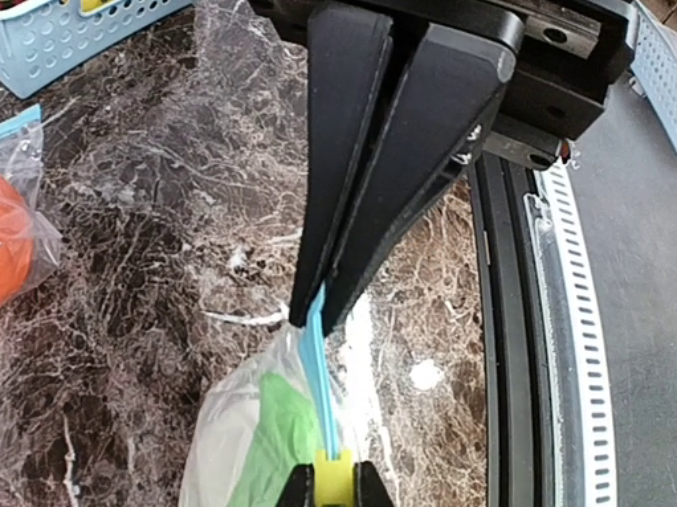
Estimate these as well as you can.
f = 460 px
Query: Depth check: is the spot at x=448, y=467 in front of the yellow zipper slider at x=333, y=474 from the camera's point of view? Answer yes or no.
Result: no
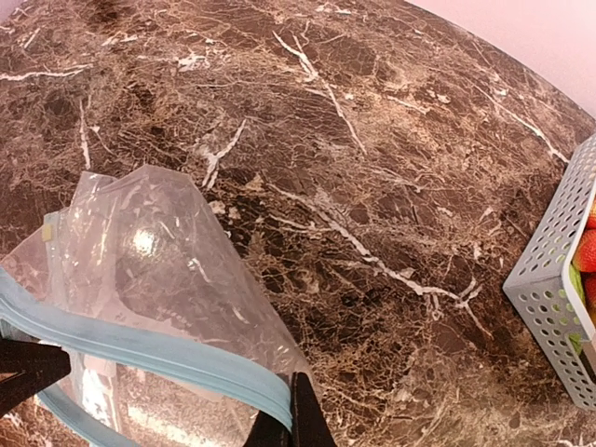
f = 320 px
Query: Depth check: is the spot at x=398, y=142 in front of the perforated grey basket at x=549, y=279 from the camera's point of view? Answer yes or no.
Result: no
